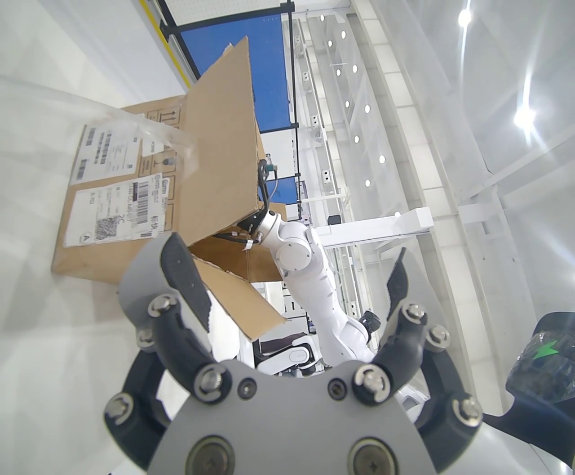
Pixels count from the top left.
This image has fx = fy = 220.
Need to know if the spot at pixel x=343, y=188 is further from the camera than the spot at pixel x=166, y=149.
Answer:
yes
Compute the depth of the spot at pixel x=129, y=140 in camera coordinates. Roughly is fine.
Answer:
approximately 0.28 m
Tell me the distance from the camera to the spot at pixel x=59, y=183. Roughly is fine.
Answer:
approximately 0.25 m
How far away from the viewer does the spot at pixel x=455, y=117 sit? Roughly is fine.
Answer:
approximately 3.94 m
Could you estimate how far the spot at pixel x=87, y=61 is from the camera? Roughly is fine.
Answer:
approximately 0.31 m
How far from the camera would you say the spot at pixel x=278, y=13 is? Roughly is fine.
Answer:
approximately 1.78 m
